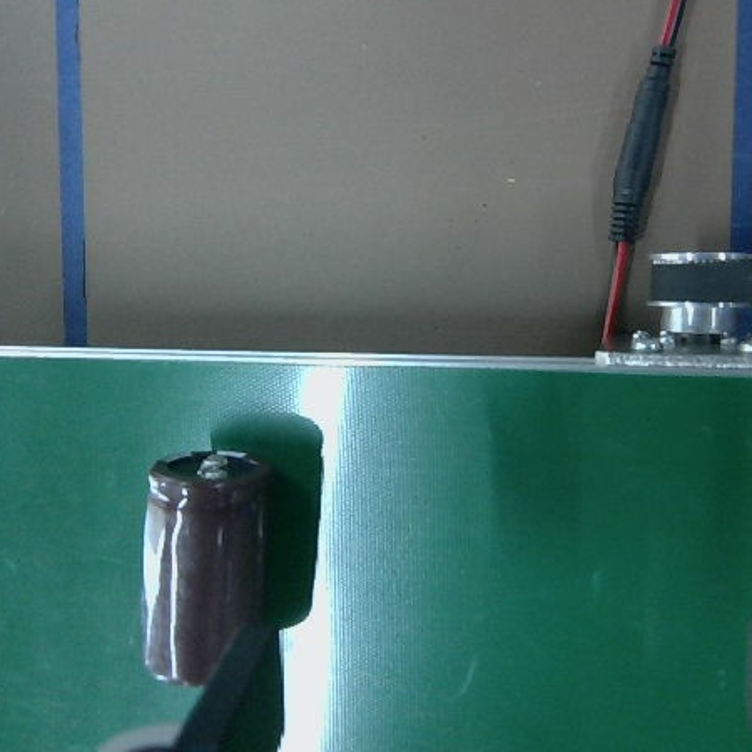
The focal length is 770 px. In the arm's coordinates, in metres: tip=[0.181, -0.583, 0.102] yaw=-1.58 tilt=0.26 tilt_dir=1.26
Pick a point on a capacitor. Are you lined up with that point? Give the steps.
Capacitor: at (204, 527)
Spot straight below the gripper: (536, 580)
Error right in the image ≈ -0.080 m
Error up in the image ≈ 0.014 m
Image right, in the arm's axes = (cos(yaw), sin(yaw)) = (cos(-1.58), sin(-1.58)) = (-0.009, -1.000)
Image up, in the arm's axes = (-sin(yaw), cos(yaw)) = (1.000, -0.009)
Move = error right * image right + error up * image up = -0.080 * (-0.009, -1.000) + 0.014 * (1.000, -0.009) = (0.015, 0.080) m
Target = tip + move = (0.181, -0.583) + (0.015, 0.080) = (0.196, -0.503) m
Distance to move = sqrt(0.015^2 + 0.080^2) = 0.081 m
Lined up (within 0.02 m)? 0.081 >= 0.02, so no
